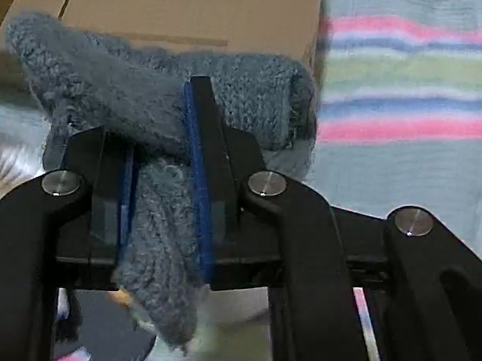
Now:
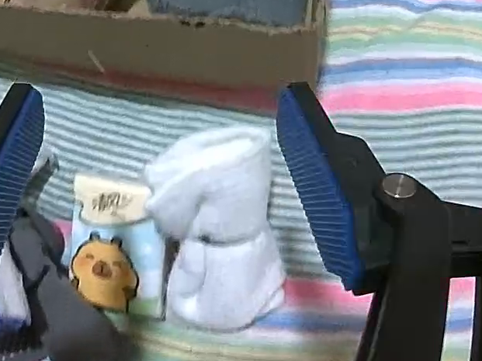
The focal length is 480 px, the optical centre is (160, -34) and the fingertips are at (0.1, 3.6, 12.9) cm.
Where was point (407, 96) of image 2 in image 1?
[390, 129]
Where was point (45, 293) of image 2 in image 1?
[81, 292]
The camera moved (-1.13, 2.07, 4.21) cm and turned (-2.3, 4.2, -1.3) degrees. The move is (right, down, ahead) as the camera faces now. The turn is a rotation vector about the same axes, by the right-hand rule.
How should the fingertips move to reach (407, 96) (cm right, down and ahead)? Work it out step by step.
In image 1: (390, 129)
Lens distortion: significant, but it mostly cancels in the depth
Without the rotation = (390, 129) rotated by (2.3, -4.2, 1.3) degrees = (342, 108)
Shift in x = 342 - 407 = -65 px
Pixels from centre = 342 - 160 = 182 px
Depth = (focal length * move right - pixels from centre * move ahead) / shift = (480 * (-1.13) - 182 * 4.21) / (-65) = (-542.4 - 766.22) / (-65) = -1308.62 / (-65) = 20.1 cm
Right of the camera ~ 11.8 cm
Down from the camera ~ 6.2 cm
From the fingertips = (right, down, depth) - fingertips = (11.8, 6.2, 20.1) - (0.1, 3.6, 12.9) = (11.7, 2.6, 7.2) cm
Is that point where the fingertips would close? no
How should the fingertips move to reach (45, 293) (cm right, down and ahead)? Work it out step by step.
In image 1: (81, 292)
Lens distortion: too large to triangulate
Estimated depth ~ 16.9 cm
Right of the camera ~ -5.0 cm
Down from the camera ~ 14.2 cm
From the fingertips = (right, down, depth) - fingertips = (-5.0, 14.2, 16.9) - (0.1, 3.6, 12.9) = (-5.1, 10.6, 4.0) cm
Is that point where the fingertips would close? no
